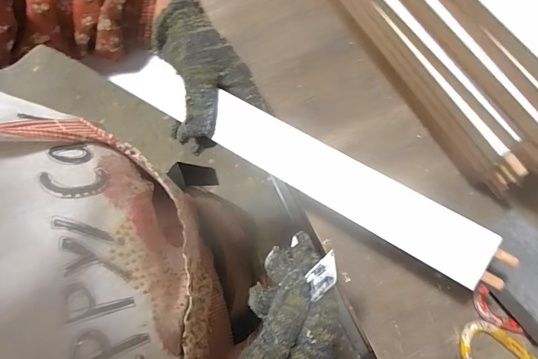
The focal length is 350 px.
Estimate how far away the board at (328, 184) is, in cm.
31.4
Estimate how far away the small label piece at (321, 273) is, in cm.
23.3
